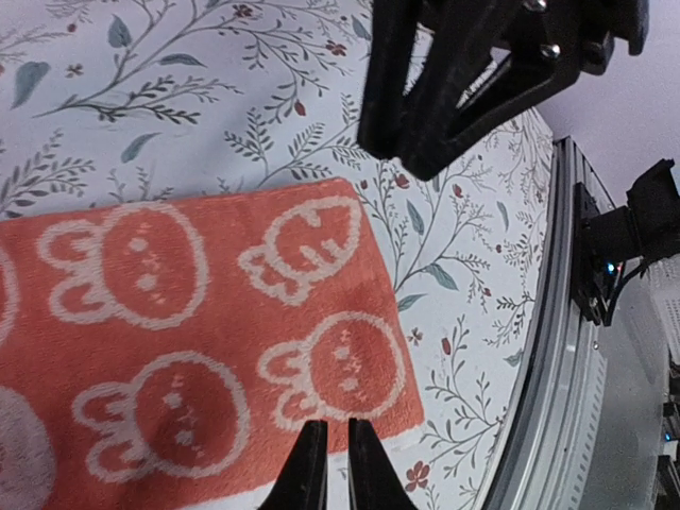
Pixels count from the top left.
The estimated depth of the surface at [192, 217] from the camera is 13.8 centimetres.
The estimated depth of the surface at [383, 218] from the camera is 21.2 centimetres.
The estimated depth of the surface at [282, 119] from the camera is 19.8 centimetres.
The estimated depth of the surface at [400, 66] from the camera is 9.8 centimetres.
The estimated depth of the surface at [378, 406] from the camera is 15.0 centimetres.
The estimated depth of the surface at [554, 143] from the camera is 49.5 centimetres.
